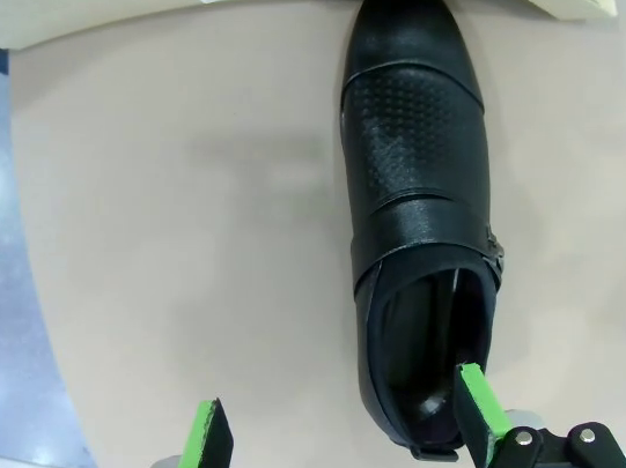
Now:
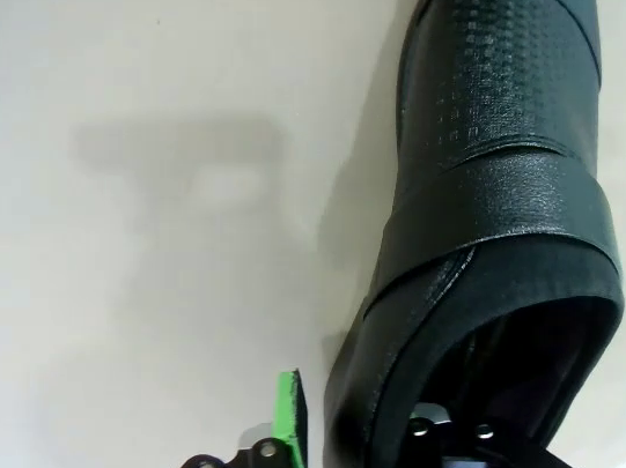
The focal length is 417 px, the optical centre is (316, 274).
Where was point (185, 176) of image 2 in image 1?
[251, 215]
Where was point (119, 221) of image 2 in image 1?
[211, 240]
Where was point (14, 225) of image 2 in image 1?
[142, 240]
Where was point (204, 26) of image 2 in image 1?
[260, 123]
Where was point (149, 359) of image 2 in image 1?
[225, 327]
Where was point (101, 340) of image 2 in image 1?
[194, 313]
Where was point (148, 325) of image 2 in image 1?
[225, 304]
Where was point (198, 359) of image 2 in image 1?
[256, 328]
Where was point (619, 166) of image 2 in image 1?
[572, 200]
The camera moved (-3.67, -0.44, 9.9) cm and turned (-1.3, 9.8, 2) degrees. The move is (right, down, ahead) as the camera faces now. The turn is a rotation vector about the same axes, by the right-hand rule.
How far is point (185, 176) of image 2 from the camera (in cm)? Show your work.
In image 1: (251, 215)
Lens distortion: too large to triangulate
Depth by eye ≈ 14.9 cm
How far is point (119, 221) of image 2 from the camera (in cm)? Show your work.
In image 1: (211, 240)
Lens distortion: too large to triangulate
Depth by eye ≈ 14.9 cm
